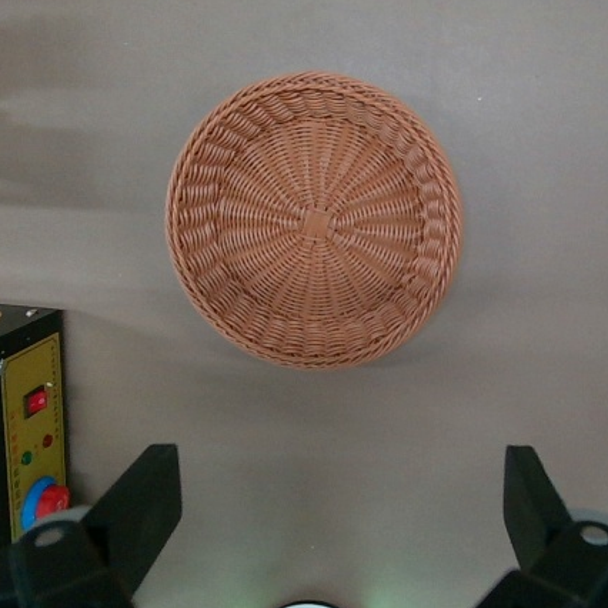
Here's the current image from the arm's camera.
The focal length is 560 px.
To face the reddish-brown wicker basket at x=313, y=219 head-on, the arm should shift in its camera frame up.
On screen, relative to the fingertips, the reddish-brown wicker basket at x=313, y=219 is higher.
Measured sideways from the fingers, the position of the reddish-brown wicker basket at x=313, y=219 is 7 centimetres to the left.
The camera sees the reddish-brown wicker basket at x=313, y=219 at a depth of 59 centimetres.
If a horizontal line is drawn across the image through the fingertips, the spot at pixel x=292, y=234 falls above it.
